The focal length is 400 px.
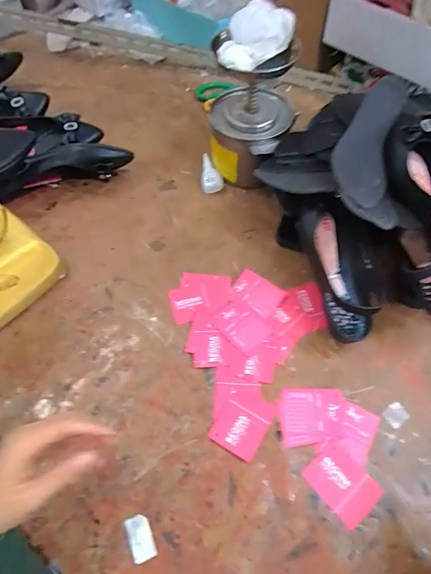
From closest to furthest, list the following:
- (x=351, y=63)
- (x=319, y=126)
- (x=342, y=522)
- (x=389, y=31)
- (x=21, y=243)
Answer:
(x=342, y=522), (x=21, y=243), (x=319, y=126), (x=389, y=31), (x=351, y=63)

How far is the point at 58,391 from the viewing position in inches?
20.53

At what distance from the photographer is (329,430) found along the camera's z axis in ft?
1.575

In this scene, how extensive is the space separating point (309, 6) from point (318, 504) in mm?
1023

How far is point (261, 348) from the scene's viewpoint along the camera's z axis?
536mm

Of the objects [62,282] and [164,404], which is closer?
[164,404]

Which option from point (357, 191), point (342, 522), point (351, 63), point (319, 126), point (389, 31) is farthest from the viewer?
point (351, 63)

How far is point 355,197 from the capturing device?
0.480m

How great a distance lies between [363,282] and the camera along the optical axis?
54.6 centimetres

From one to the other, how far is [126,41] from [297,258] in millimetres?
660

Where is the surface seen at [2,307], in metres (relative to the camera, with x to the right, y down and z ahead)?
(-0.276, 0.025, 0.541)

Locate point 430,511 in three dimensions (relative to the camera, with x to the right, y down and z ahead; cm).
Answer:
(23.4, 24.4, 43.7)

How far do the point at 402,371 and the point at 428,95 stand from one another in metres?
0.597

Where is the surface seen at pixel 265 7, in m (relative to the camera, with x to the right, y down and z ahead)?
(0.069, -0.387, 0.536)

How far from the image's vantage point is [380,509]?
1.433ft

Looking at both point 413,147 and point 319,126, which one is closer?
point 413,147

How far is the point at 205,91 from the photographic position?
847mm

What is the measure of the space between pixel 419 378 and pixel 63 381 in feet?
1.500

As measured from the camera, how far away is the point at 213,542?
42.8 cm

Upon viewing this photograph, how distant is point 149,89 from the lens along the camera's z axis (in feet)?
2.847

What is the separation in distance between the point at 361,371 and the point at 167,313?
27.2 cm

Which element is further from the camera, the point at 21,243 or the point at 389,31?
the point at 389,31

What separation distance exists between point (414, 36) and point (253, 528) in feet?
2.706
